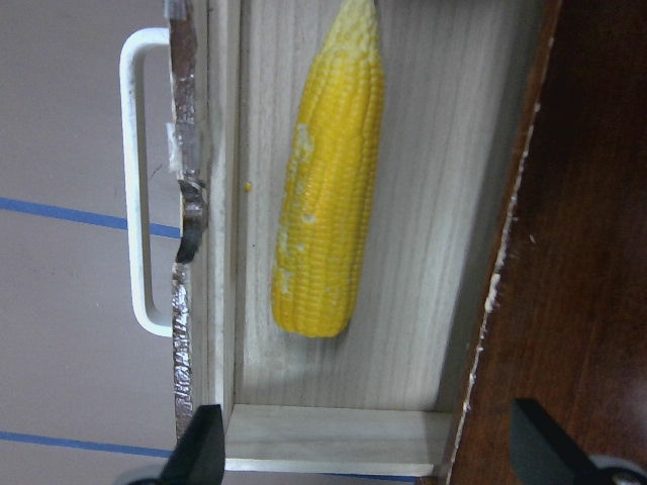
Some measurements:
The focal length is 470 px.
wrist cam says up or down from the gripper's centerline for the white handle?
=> up
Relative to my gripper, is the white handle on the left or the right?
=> left
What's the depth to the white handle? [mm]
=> 224
